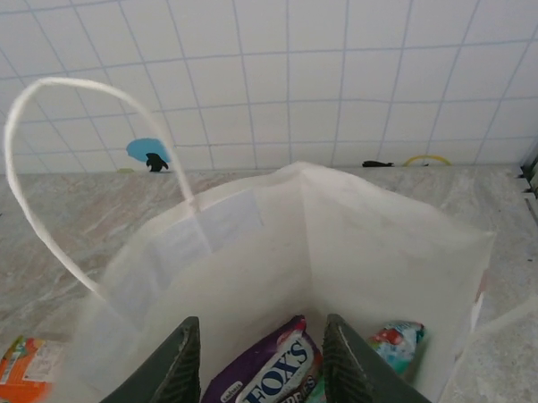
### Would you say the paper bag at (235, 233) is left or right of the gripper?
Left.

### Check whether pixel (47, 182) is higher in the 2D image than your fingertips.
Yes.

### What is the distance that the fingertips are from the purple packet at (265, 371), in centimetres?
25.4 cm.

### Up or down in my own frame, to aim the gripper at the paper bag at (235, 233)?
Down.

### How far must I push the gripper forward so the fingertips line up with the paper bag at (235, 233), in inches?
5.4 in.

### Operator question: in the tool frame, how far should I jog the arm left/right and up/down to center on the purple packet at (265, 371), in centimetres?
Right by 0.6 cm, down by 20.4 cm.

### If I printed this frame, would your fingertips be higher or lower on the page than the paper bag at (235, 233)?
Lower.

